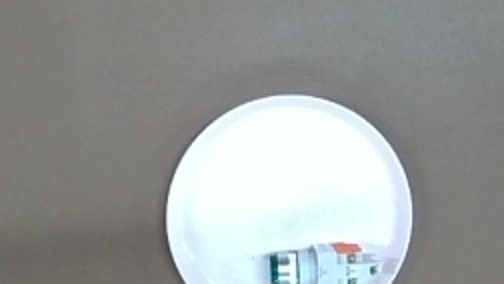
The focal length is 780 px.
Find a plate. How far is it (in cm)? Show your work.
Pixel: (289, 173)
Endpoints: (167, 217), (411, 217)
Size in the image = 411 - 167 = 244 px
Actual size ≈ 18.5 cm
Distance from the camera = focal length × actual size / size in the image = 780 × 18.5 / 244 = 59.1 cm
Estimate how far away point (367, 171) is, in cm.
58.6
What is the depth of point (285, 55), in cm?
58.0
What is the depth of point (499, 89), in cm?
57.8
